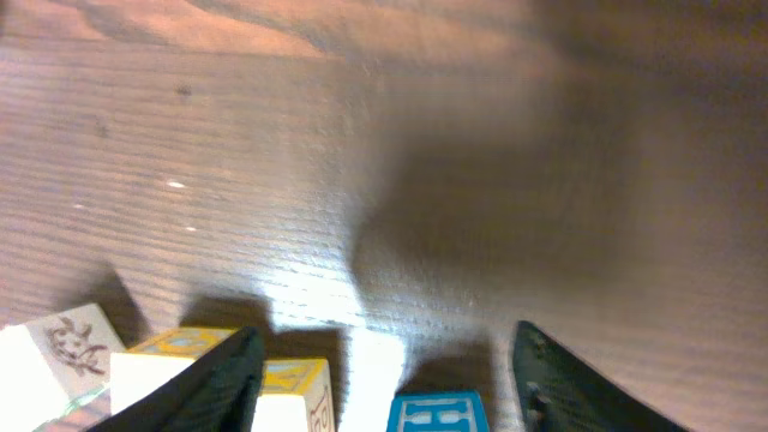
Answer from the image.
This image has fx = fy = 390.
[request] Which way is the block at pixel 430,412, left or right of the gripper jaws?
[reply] Right.
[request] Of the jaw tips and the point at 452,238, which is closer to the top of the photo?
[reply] The point at 452,238.
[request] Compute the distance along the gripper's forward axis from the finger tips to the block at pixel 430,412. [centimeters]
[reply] 1.4 cm.
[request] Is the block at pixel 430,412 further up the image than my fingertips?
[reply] No.
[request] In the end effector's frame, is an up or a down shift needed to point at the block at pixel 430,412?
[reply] Down.
